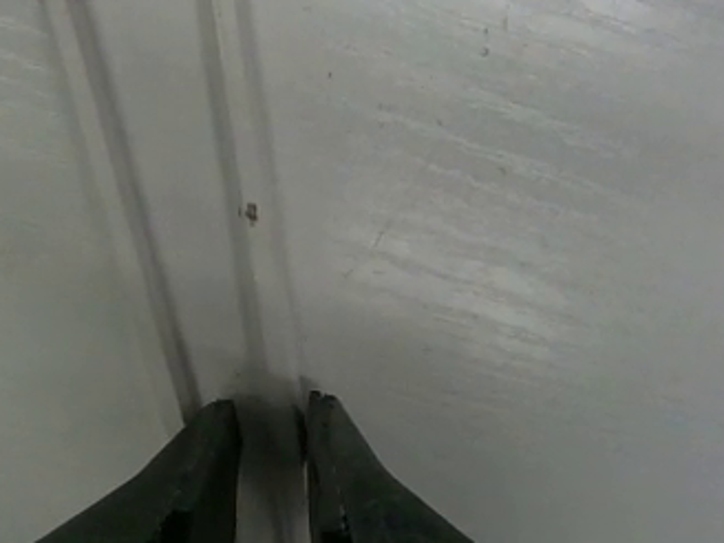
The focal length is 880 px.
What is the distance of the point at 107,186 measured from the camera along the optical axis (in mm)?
132

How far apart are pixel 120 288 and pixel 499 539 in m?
0.085

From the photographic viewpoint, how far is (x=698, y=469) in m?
0.167

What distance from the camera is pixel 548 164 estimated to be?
5.64 inches

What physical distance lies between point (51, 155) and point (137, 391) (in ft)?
0.135

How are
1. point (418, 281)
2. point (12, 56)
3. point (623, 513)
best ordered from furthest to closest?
point (623, 513) > point (418, 281) > point (12, 56)

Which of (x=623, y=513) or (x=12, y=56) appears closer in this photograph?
(x=12, y=56)

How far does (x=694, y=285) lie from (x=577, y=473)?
40 millimetres

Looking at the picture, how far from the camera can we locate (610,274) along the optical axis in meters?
0.151

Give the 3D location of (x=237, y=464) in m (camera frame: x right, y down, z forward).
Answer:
(-0.020, 0.030, 0.135)

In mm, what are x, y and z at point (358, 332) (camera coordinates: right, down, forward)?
(-1, 10, 147)

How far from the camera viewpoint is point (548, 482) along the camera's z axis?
0.162 meters

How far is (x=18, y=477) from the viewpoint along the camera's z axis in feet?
0.472

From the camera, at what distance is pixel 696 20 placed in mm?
140

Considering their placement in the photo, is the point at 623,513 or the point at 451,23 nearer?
the point at 451,23

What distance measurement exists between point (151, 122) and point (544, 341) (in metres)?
0.075

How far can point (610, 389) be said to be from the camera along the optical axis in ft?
0.519

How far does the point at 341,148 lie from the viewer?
0.136 meters

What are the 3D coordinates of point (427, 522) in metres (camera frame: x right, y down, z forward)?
(0.007, 0.026, 0.091)

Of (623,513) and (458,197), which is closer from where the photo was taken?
(458,197)

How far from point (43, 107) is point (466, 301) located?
0.074m

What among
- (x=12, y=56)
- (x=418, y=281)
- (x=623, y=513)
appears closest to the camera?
(x=12, y=56)
